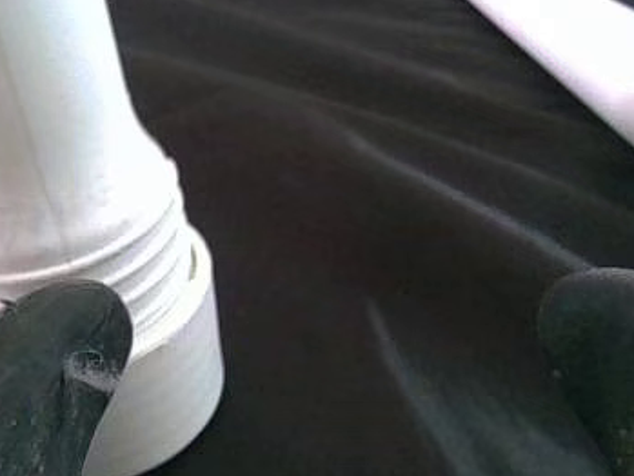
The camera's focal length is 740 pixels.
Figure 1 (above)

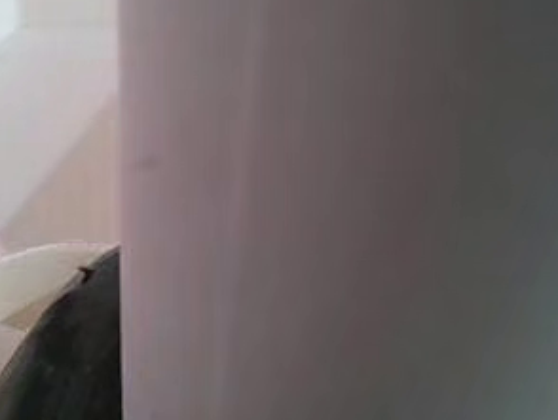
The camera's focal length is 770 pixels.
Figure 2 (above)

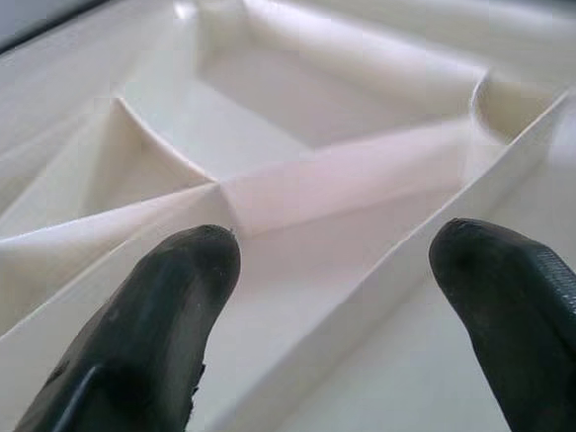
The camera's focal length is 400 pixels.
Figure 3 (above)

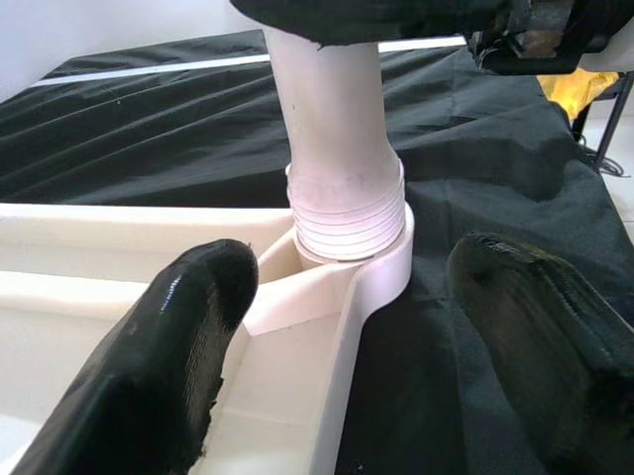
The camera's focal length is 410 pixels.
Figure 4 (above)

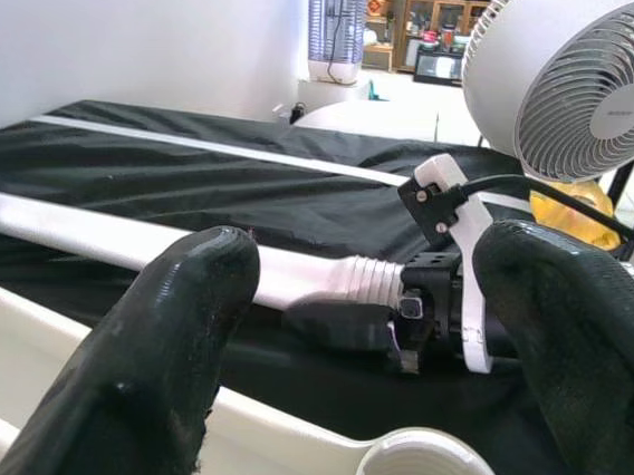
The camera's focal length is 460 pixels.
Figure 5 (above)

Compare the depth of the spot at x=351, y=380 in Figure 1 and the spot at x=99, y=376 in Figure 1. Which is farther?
The spot at x=351, y=380 in Figure 1.
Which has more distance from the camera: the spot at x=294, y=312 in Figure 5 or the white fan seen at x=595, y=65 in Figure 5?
The white fan seen at x=595, y=65 in Figure 5.
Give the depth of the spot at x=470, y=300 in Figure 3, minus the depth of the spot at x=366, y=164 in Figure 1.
-18.2 cm.
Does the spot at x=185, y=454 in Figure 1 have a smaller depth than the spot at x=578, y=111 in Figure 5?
Yes.
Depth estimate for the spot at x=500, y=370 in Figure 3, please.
7.3 cm.
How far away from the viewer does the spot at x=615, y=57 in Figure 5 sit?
48.6 cm.
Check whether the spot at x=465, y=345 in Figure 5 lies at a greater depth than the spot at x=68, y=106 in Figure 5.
No.
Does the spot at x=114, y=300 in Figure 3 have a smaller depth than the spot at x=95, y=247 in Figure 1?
Yes.
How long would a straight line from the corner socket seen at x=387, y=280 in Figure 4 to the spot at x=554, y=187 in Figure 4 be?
14.7 cm.
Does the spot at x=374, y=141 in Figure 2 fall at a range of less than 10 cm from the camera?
Yes.
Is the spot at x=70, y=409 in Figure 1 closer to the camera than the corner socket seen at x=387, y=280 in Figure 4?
Yes.
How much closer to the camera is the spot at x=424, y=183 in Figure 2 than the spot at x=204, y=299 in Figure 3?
2.8 cm.
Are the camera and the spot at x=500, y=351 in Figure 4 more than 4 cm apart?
Yes.
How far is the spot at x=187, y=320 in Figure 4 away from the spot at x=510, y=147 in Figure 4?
30.5 cm.
